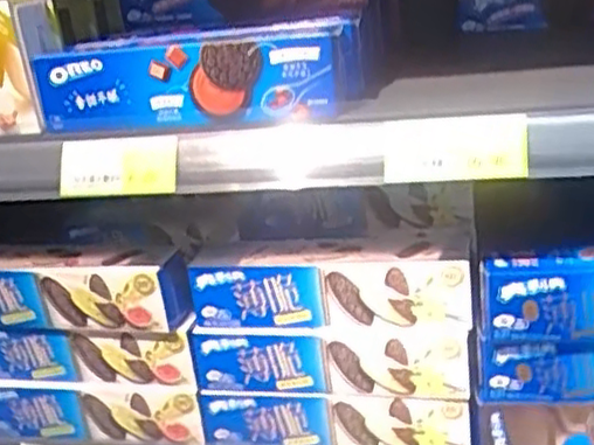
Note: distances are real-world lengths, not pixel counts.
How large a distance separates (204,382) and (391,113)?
274 millimetres

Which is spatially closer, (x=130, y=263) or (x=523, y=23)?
(x=130, y=263)

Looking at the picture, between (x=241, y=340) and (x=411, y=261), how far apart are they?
0.150 meters

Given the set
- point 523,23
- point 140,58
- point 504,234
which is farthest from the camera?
point 523,23

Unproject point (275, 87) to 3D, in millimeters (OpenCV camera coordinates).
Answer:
(-14, -89, 510)

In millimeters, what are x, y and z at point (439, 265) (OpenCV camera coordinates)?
(101, 31, 550)

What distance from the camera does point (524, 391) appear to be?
0.562m

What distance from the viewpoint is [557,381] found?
55.0 cm

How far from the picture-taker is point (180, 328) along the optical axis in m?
0.617

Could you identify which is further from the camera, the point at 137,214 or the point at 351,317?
the point at 137,214

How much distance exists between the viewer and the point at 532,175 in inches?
18.70

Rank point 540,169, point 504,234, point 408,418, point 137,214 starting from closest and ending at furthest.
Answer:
point 540,169, point 408,418, point 504,234, point 137,214

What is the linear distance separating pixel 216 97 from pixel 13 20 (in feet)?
0.492

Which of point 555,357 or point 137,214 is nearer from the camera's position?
point 555,357

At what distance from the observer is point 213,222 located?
85.0 centimetres

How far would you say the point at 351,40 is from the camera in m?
0.548

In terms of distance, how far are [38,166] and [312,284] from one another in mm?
215

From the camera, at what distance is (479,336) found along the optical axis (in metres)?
0.554

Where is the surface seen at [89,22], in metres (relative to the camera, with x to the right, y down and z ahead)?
(-0.167, -0.161, 0.630)

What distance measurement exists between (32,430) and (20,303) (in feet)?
0.418

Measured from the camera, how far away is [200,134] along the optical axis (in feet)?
1.717

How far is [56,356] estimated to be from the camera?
66.0 cm

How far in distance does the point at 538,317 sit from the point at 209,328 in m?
0.248
